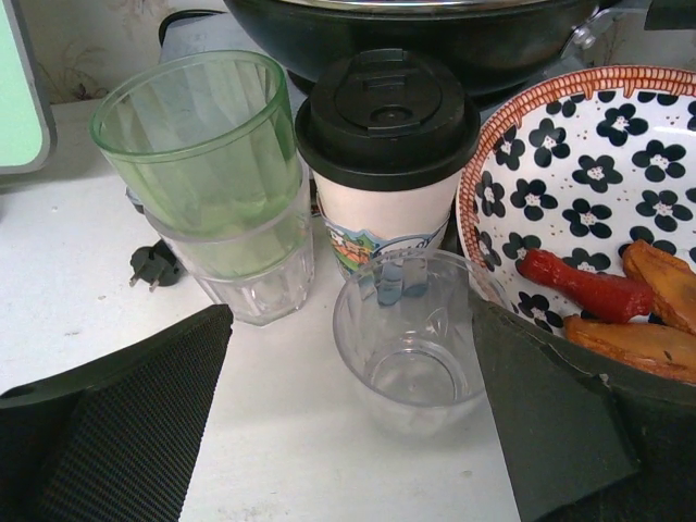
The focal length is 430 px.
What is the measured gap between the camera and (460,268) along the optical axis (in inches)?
7.66

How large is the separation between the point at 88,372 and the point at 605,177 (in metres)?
0.277

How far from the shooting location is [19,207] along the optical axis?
0.346 metres

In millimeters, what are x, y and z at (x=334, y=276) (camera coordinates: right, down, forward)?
(-11, 9, 283)

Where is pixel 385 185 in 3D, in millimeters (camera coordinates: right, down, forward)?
(15, -33, 182)

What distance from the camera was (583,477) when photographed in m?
0.078

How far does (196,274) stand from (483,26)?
18.8cm

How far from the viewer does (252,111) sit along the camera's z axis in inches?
8.28

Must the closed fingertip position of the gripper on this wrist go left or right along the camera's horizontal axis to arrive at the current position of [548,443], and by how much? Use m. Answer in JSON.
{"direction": "right", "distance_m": 0.048}

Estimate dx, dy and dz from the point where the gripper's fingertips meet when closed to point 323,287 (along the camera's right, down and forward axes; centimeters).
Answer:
(-1.2, -0.2, 12.9)

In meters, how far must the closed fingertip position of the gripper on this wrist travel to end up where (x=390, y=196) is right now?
0.067

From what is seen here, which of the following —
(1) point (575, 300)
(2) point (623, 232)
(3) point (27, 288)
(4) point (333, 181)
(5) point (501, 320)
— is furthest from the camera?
(3) point (27, 288)

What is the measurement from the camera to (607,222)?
24.3 centimetres

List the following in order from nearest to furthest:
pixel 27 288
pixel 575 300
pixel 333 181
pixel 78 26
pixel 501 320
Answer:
pixel 501 320 → pixel 333 181 → pixel 575 300 → pixel 27 288 → pixel 78 26

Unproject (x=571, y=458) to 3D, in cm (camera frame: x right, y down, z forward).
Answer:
(4.3, 3.8, 8.2)

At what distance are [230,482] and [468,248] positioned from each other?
165mm

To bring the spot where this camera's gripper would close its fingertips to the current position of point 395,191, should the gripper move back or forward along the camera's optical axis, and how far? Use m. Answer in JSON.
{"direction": "forward", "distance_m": 0.038}

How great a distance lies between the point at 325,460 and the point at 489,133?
0.197 m

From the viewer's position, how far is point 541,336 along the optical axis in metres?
0.106

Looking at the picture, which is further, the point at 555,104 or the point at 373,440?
the point at 555,104

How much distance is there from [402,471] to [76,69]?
1.696 ft

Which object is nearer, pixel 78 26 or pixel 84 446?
pixel 84 446

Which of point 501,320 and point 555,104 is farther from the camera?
point 555,104

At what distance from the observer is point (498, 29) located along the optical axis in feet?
0.677

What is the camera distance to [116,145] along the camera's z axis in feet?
0.583

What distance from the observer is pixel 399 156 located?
177mm

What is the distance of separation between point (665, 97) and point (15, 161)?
1.385 feet
